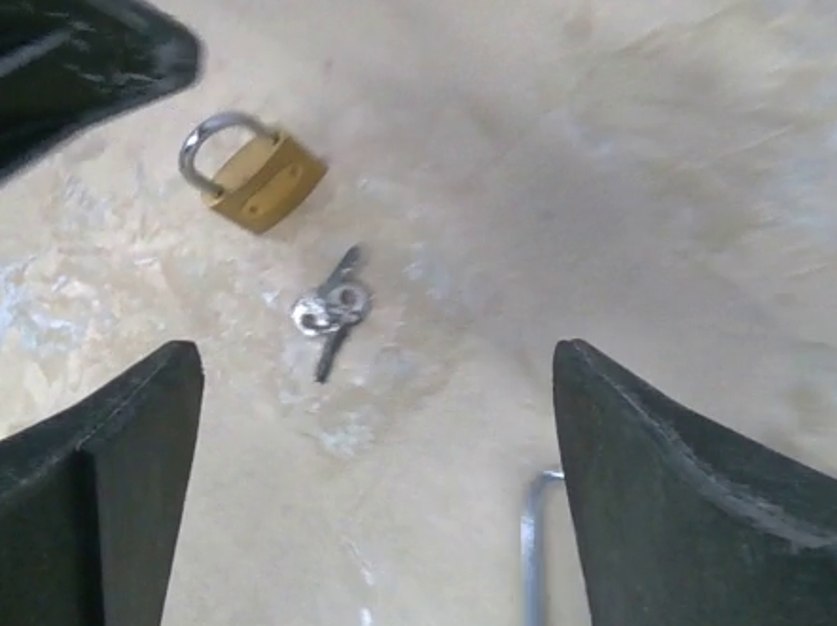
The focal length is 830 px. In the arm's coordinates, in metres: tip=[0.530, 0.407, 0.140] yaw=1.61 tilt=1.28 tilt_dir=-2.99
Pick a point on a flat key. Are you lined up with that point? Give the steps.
Flat key: at (334, 311)
Spot straight below the gripper: (513, 445)
Offset right in the picture ≈ -0.059 m
Offset up in the picture ≈ 0.049 m
Picture right, in the arm's axes = (cos(yaw), sin(yaw)) = (cos(1.61), sin(1.61)) = (-0.039, 0.999)
Picture up, in the arm's axes = (-sin(yaw), cos(yaw)) = (-0.999, -0.039)
Move = offset right × picture right + offset up × picture up = -0.059 × (-0.039, 0.999) + 0.049 × (-0.999, -0.039) = (-0.047, -0.061) m
Target = tip + move = (0.530, 0.407) + (-0.047, -0.061) = (0.483, 0.346) m
Length of the move = √((-0.047)² + (-0.061)²) = 0.077 m
Lined up (within 0.02 m)? 0.077 ≥ 0.02, so no
